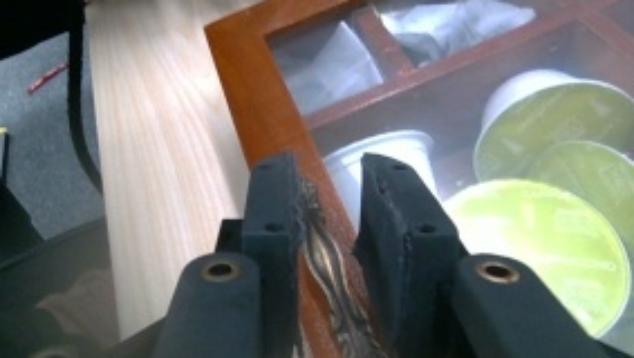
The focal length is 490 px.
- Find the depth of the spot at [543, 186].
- The spot at [543, 186] sits about 14.8 centimeters away.
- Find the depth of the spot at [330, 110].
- The spot at [330, 110] sits about 17.2 centimeters away.
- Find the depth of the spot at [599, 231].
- The spot at [599, 231] sits about 13.6 centimeters away.
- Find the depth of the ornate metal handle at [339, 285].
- The ornate metal handle at [339, 285] sits about 10.5 centimeters away.
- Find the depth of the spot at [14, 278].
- The spot at [14, 278] sits about 40.3 centimeters away.
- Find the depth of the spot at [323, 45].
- The spot at [323, 45] sits about 19.0 centimeters away.
